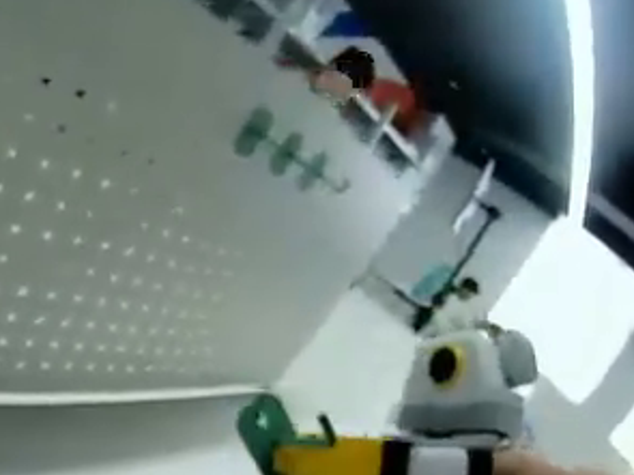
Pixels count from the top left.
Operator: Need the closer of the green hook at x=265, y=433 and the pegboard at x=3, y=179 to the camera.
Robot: The green hook is closer to the camera.
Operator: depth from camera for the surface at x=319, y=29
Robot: It's 295.5cm away.
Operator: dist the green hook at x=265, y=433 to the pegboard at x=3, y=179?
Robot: About 22.4cm apart.
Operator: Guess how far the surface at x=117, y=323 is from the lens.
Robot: Roughly 38.3cm from the viewpoint.
